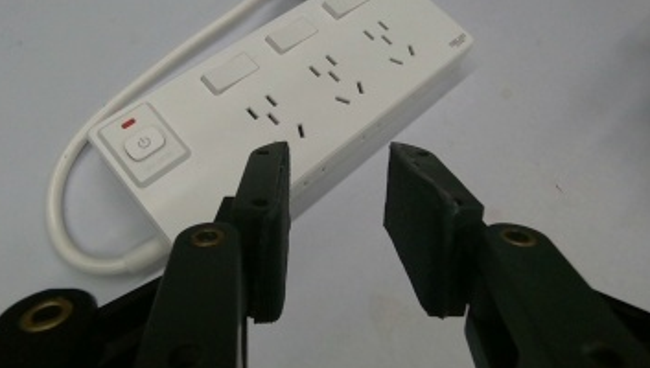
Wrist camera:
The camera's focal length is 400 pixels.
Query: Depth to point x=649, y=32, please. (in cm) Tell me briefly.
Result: The distance between the lens and point x=649, y=32 is 31.4 cm.
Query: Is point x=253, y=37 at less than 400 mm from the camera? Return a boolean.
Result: true
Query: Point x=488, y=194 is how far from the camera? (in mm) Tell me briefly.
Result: From the lens, point x=488, y=194 is about 238 mm away.
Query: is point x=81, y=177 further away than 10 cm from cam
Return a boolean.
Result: true
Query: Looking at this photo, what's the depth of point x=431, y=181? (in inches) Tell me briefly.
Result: From the viewpoint of this photo, point x=431, y=181 is 3.5 in away.
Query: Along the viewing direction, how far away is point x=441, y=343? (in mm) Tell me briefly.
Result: Point x=441, y=343 appears at a camera distance of 203 mm.
